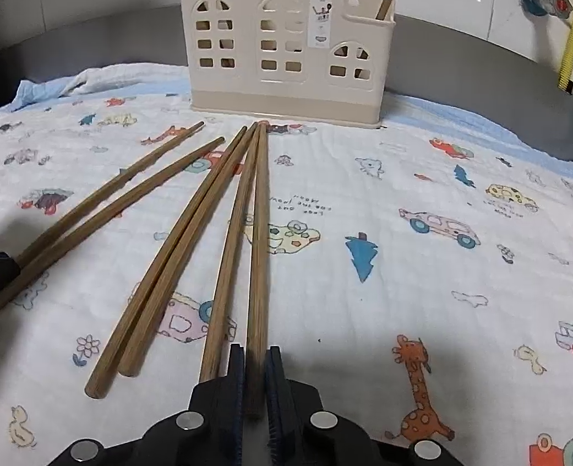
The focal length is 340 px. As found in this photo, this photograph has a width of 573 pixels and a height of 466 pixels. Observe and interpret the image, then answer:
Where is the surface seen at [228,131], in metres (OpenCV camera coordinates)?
(-0.049, -0.089, 0.284)

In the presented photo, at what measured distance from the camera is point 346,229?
189 millimetres

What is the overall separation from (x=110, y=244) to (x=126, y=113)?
218 mm

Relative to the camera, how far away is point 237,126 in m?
0.290

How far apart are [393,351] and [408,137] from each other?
0.763 ft

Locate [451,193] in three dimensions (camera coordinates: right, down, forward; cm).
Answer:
(12.4, -3.2, 23.2)

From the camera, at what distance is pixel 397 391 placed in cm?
11.9

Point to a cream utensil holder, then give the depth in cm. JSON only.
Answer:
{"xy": [284, 45], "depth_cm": 26.6}

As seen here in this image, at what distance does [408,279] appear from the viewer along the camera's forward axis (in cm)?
16.4

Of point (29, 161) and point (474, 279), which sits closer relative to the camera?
point (474, 279)

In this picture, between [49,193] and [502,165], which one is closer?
[49,193]

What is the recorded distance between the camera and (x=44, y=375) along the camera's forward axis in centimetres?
10.9

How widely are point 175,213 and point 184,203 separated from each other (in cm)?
1.0

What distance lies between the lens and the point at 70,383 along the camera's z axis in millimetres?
109

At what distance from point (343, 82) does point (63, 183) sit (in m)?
0.251

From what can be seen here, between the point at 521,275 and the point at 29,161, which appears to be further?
the point at 29,161

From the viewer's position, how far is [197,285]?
0.505ft

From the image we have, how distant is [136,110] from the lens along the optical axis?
32.6 cm
